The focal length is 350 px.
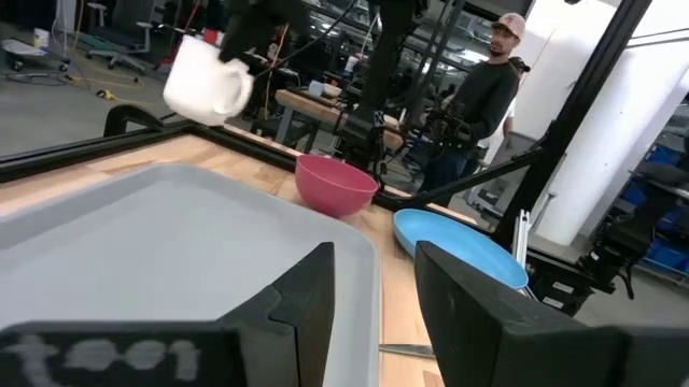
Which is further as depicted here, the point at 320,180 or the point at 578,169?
the point at 578,169

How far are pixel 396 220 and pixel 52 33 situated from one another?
15.092 ft

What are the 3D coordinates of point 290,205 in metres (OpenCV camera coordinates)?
(-0.089, 0.014, 0.543)

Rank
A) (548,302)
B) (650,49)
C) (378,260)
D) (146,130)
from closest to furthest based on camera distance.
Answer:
(378,260), (146,130), (548,302), (650,49)

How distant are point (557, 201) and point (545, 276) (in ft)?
9.072

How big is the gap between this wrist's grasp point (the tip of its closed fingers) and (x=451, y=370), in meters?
0.039

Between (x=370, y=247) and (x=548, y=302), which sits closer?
(x=370, y=247)

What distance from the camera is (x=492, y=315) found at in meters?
0.063

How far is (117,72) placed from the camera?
3947 mm

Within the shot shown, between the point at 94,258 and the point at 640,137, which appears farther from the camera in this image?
the point at 640,137

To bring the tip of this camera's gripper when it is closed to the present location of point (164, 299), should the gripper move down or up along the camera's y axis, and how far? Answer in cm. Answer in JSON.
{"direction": "down", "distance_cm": 7.3}

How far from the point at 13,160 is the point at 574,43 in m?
3.658

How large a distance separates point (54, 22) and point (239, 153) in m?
4.361

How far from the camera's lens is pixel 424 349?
0.360m

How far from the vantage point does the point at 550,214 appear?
10.445 ft

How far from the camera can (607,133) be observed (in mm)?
2902

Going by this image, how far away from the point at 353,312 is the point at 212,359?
1.185ft

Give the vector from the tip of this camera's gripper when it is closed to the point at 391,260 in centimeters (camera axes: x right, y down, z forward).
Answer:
(5.8, 8.0, 43.2)

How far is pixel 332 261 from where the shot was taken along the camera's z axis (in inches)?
3.62

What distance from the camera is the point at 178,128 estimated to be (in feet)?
2.333

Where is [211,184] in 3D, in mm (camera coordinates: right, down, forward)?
(-210, -19, 540)

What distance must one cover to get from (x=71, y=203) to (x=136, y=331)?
0.426 meters

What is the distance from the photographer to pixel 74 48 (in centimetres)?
386.2

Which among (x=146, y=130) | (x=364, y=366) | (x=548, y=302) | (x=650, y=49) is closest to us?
(x=364, y=366)

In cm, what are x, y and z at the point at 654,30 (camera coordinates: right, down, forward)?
(248.1, -134.5, 279.4)

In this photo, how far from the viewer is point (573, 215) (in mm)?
3114

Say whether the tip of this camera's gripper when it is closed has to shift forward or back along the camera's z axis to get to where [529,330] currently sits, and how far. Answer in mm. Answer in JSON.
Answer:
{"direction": "back", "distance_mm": 53}
